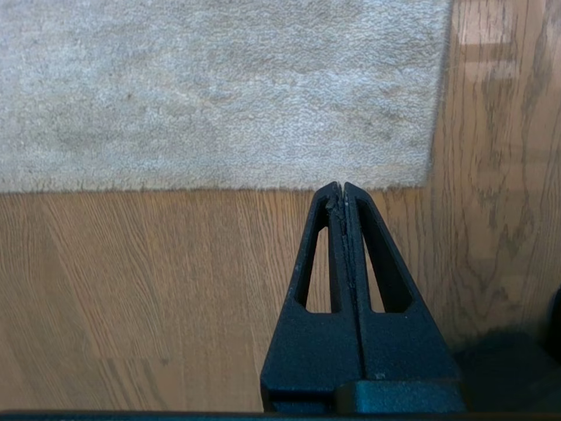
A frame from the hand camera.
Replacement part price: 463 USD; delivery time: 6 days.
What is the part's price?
The replacement part's price is 463 USD.

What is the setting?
Indoors, above a floor

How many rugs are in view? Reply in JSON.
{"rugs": 1}

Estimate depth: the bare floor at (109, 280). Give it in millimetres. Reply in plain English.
563mm, roughly.

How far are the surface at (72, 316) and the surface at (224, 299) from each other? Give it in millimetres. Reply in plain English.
Looks like 246mm.

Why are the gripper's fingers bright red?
The gripper's fingers aren't red; they are black.

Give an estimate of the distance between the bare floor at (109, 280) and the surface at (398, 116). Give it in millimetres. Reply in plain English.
Just about 456mm.

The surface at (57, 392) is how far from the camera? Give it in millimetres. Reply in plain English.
The surface at (57, 392) sits about 672mm away.

